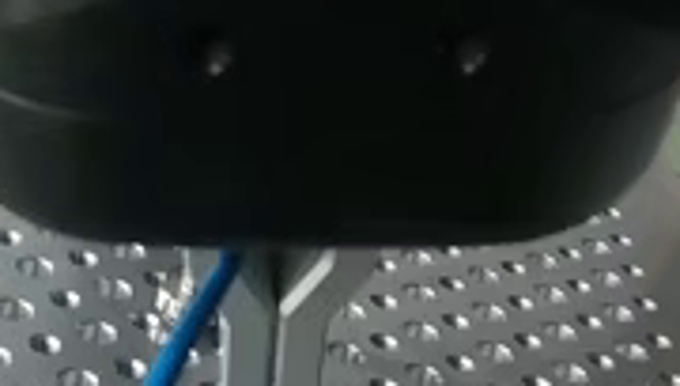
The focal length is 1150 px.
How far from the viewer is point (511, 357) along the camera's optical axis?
30.7cm

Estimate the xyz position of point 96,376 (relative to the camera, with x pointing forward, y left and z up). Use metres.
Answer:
(0.246, 0.053, -0.040)

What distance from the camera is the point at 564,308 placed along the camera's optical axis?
33.9 cm

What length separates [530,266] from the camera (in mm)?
357

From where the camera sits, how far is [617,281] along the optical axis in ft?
1.202

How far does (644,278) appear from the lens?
14.71 inches

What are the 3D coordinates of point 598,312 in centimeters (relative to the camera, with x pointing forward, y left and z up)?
(34.3, -7.4, -3.5)

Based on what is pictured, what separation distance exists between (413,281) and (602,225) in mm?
99

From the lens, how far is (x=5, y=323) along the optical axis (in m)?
0.253

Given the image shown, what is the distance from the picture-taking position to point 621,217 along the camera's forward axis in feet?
1.349

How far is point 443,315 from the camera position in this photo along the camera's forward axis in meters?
0.316

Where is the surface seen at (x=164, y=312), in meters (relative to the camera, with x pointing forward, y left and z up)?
(0.275, 0.042, -0.029)

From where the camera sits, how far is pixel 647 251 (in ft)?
1.287

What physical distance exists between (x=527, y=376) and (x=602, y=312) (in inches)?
2.09
